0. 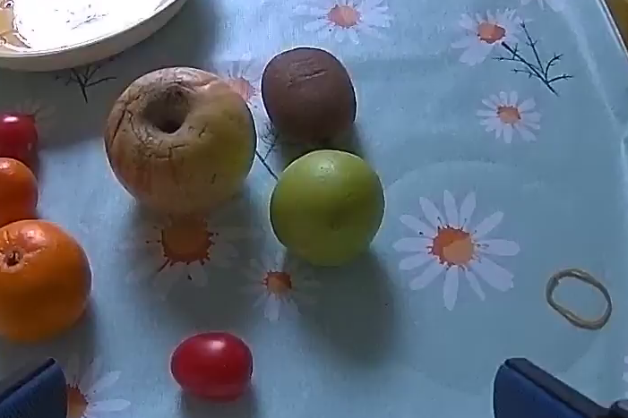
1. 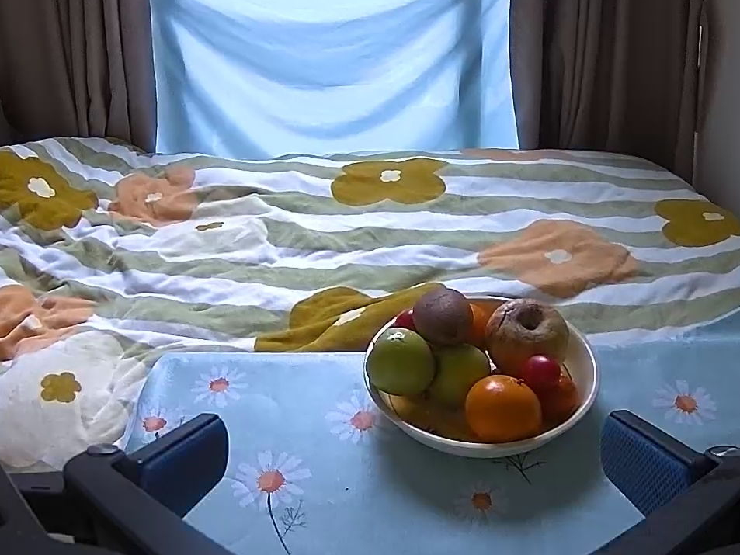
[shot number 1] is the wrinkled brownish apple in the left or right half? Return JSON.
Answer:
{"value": "right"}
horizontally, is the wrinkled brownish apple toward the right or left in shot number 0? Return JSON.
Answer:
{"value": "left"}
